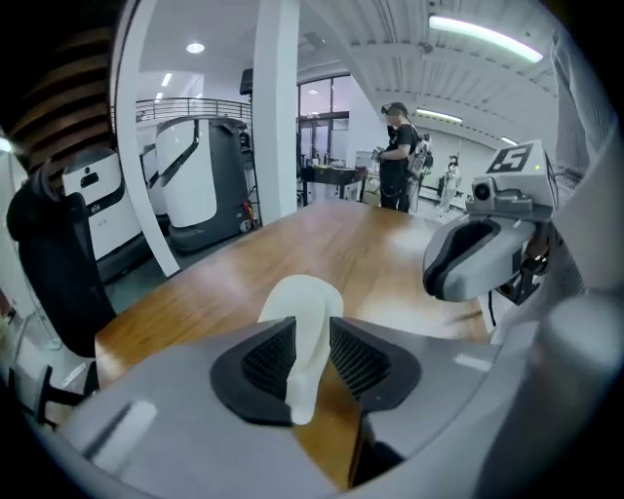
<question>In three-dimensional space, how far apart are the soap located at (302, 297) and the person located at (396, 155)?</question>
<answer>approx. 1442 mm</answer>
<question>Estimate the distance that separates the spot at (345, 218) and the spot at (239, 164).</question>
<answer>approx. 1115 mm</answer>
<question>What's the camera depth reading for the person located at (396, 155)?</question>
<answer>approx. 1044 mm</answer>
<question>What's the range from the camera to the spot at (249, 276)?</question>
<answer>approx. 277 mm</answer>
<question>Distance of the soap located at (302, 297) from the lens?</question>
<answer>approx. 149 mm</answer>
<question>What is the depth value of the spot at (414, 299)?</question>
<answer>approx. 230 mm</answer>
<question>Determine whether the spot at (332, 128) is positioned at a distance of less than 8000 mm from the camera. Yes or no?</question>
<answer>yes</answer>
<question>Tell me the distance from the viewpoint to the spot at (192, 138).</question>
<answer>approx. 710 mm</answer>
